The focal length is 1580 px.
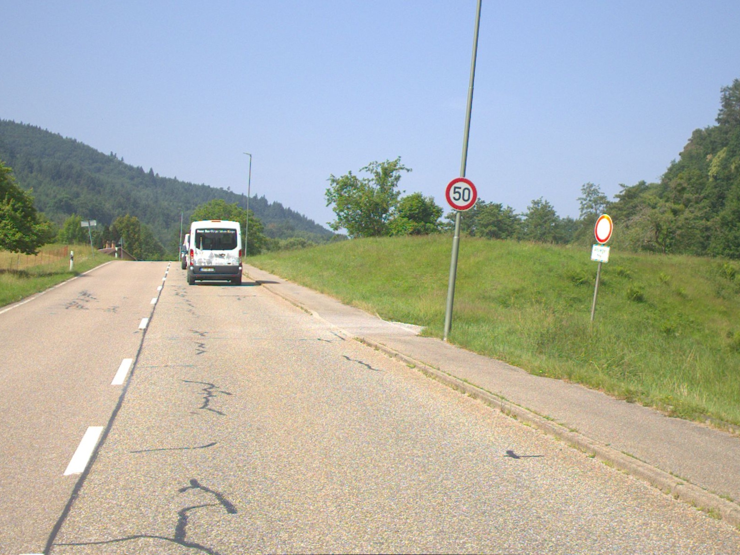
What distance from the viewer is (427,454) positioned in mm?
12106

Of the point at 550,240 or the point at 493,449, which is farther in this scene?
the point at 550,240

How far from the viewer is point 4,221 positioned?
220 ft

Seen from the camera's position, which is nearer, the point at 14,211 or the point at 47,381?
the point at 47,381

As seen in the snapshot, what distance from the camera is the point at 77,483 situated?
34.5ft

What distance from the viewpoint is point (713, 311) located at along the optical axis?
6018cm

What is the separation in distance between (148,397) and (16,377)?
305 cm

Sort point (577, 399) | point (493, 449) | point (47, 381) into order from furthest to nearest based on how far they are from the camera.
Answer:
point (47, 381) → point (577, 399) → point (493, 449)

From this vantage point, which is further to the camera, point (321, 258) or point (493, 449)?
point (321, 258)

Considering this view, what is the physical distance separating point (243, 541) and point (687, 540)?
2.40 meters

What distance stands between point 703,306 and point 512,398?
45845 millimetres

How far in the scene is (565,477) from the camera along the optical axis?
10.9 m

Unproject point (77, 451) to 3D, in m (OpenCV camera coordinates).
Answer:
(-2.22, 1.31, 12.05)

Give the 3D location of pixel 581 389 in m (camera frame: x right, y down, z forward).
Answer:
(2.37, 1.25, 17.76)

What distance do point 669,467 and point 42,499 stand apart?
423 cm

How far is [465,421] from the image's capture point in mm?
14507

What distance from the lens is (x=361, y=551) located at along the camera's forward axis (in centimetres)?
819

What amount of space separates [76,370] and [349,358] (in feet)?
14.3

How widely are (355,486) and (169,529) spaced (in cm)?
193

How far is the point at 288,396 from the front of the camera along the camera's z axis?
1679cm

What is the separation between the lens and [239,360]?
72.5 feet

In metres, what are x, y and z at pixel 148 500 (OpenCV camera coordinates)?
(-1.37, 1.36, 9.80)

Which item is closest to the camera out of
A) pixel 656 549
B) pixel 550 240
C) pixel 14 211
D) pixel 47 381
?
pixel 656 549
